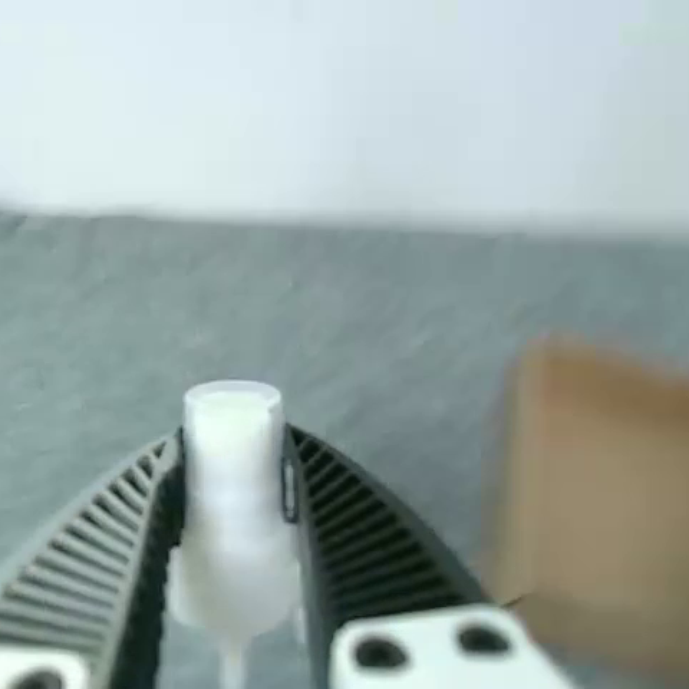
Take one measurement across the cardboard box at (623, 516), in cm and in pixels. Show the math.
Actual size ≈ 16.2 cm
Opposite edges: (604, 657), (645, 366)
Size in pixels = √((645 - 604)² + (657 - 366)²) = 294 px
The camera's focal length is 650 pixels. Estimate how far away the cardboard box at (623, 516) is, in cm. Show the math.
Distance = focal length × actual size / size in pixels = 650 × 16.2 / 294 = 35.8 cm
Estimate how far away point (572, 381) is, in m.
0.391
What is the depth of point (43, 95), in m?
0.439
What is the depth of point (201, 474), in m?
0.123
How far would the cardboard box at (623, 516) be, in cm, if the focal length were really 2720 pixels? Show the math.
Distance = focal length × actual size / size in pixels = 2720 × 16.2 / 294 = 149.9 cm
